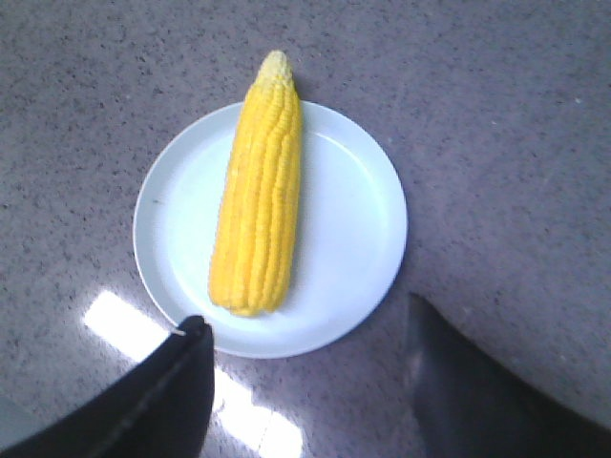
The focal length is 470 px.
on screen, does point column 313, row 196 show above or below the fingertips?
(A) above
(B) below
(A) above
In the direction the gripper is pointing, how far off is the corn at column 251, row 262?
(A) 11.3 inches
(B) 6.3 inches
(B) 6.3 inches
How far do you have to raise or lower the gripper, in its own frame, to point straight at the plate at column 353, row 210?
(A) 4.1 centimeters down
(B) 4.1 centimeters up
(A) 4.1 centimeters down
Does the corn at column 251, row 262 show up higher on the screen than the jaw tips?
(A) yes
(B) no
(A) yes
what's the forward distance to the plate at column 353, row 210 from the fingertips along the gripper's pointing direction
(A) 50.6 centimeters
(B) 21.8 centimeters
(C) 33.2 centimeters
(B) 21.8 centimeters
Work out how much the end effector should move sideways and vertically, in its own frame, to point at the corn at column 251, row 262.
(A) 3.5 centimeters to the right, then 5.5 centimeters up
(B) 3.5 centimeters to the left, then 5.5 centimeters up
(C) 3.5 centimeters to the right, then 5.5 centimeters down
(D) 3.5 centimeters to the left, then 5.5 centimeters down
(D) 3.5 centimeters to the left, then 5.5 centimeters down
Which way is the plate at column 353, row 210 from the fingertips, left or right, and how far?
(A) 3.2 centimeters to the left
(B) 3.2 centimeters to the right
(B) 3.2 centimeters to the right
